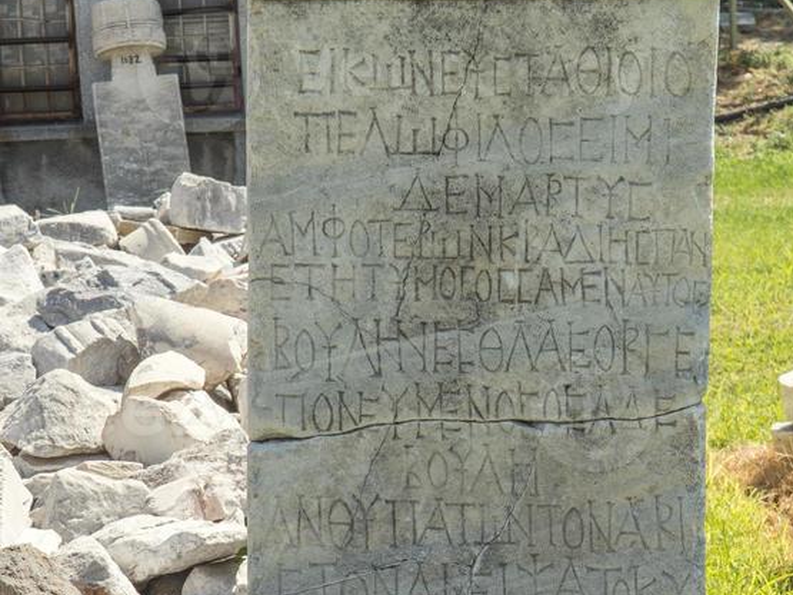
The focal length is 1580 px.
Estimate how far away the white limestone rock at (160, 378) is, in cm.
533.6
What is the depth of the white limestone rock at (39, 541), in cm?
442.6
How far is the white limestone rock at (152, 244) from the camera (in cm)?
809.4
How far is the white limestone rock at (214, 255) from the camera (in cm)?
773.8
